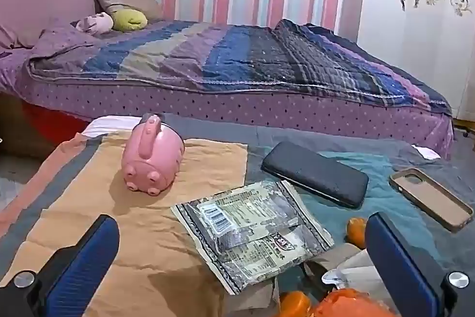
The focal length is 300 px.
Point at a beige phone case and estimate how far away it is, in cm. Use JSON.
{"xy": [432, 198], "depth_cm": 38.7}
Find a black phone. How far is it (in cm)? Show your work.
Location: (315, 179)
Opposite edges: (269, 151), (365, 195)
Size in pixels = sqrt((365 - 269)^2 + (195 - 151)^2) = 106 px
Real size: about 15.5 cm
Depth = focal length * real size / size in pixels = 300 * 15.5 / 106 = 43.9 cm
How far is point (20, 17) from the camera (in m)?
1.299
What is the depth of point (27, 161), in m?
1.143
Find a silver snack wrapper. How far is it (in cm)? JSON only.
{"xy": [255, 237], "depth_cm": 24.2}
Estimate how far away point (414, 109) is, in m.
0.945
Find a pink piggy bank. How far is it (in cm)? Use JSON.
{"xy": [153, 160], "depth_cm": 34.5}
